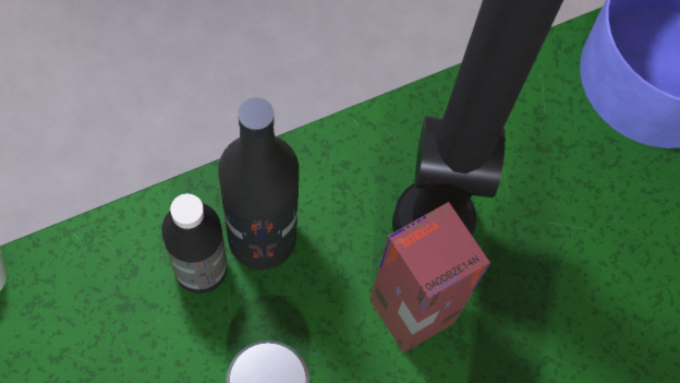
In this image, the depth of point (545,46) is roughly 48.5 inches.
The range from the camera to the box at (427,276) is 35.2 inches.
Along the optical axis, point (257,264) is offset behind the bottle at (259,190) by 6.7 inches.
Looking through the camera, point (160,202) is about 44.4 inches away.
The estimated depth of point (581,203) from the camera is 45.5 inches.
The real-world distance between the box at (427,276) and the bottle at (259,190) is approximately 6.7 inches.
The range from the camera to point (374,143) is 46.0 inches.
